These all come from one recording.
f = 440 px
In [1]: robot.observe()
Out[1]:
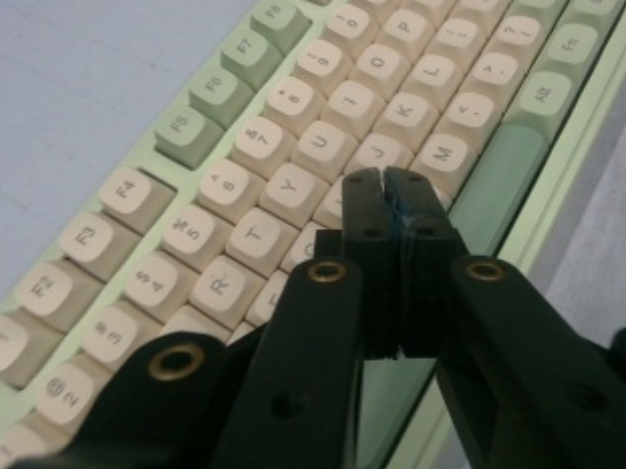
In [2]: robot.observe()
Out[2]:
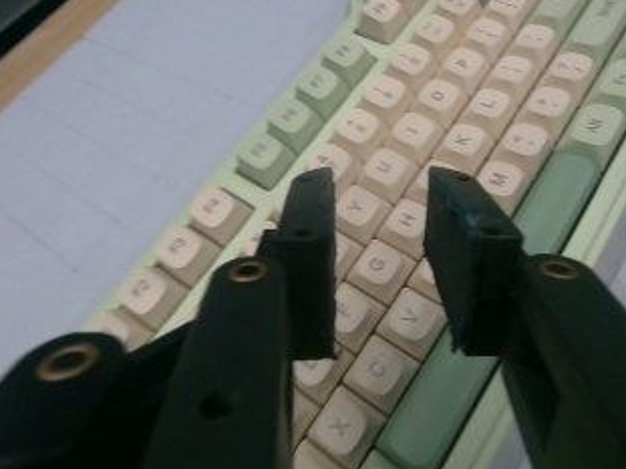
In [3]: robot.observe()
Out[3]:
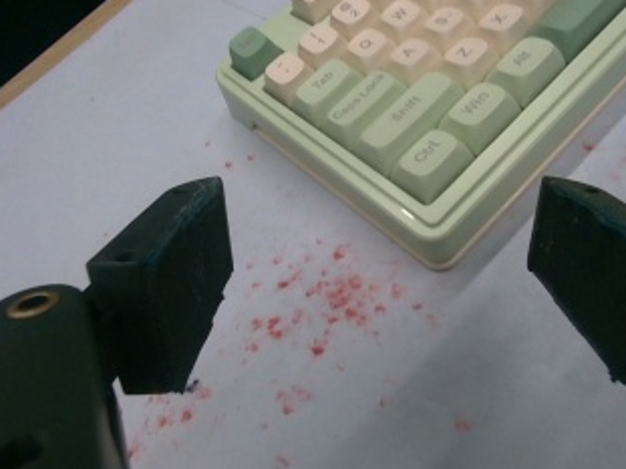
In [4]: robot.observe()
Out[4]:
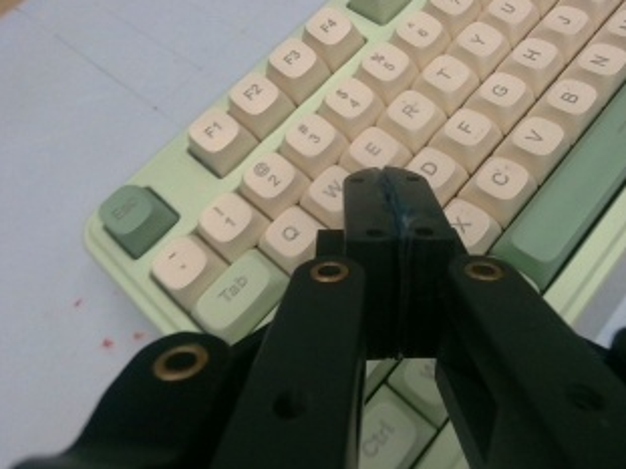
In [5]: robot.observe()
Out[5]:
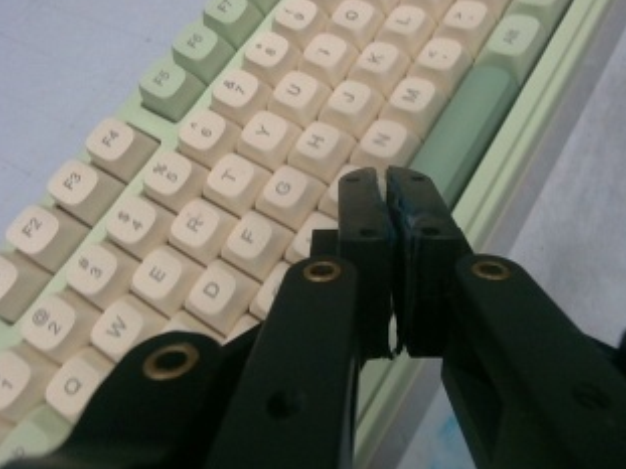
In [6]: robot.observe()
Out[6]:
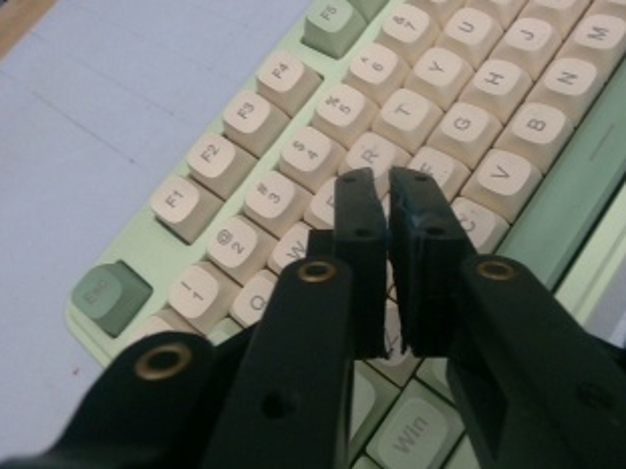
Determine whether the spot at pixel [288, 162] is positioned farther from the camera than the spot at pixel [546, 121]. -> Yes
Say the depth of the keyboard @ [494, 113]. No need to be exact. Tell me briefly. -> It's roughly 132 mm from the lens.
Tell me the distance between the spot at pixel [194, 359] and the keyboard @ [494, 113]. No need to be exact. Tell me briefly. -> It comes to 116 mm.
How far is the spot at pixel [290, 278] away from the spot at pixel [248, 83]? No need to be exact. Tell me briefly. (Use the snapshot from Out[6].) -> 114 mm
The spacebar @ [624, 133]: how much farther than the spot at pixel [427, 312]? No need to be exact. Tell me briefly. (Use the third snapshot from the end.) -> Around 38 mm deeper.
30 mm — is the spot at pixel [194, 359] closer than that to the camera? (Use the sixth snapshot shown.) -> No
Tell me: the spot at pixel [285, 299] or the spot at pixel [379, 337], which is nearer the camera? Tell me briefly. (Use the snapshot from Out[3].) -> The spot at pixel [379, 337], by the look of it.
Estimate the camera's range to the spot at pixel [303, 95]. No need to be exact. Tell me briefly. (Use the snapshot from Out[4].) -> Its depth is about 158 mm.
